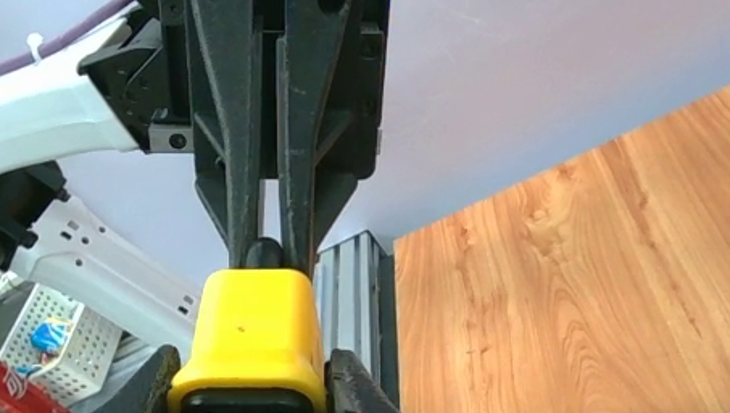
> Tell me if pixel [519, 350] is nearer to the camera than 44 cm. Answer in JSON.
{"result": false}
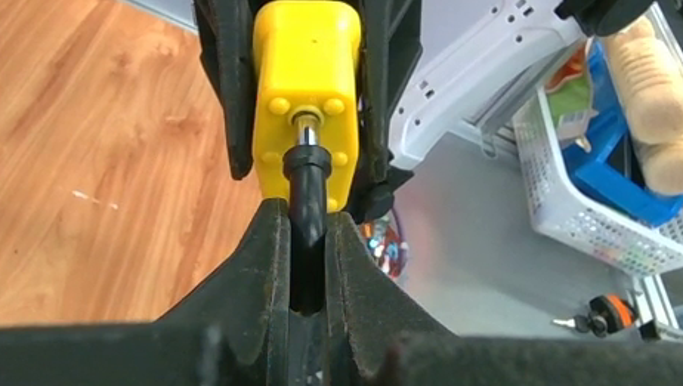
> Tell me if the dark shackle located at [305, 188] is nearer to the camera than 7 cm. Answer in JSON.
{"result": false}
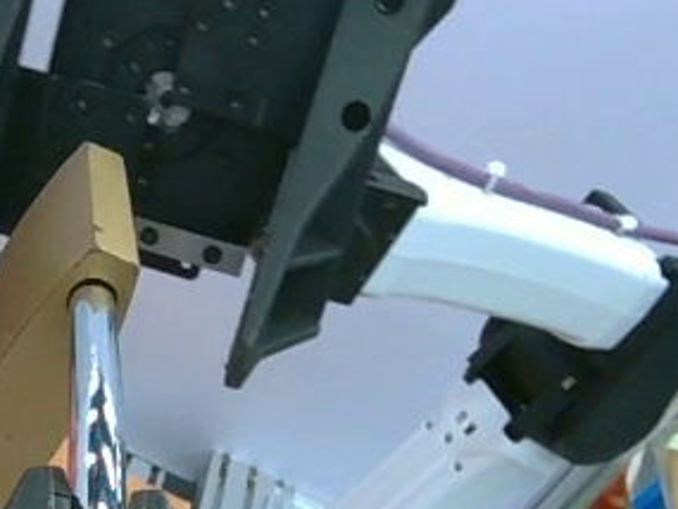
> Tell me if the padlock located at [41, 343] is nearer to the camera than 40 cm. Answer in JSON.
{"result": true}
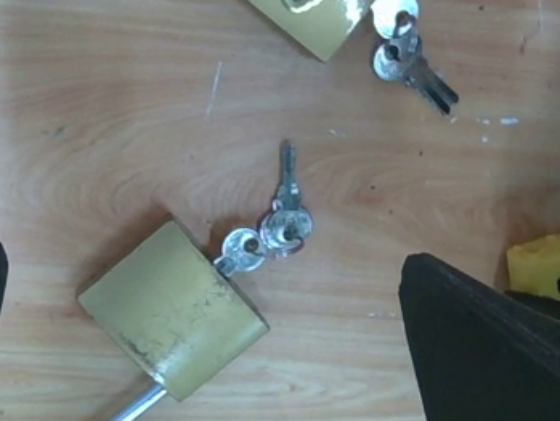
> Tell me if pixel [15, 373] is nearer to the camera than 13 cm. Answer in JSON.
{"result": false}
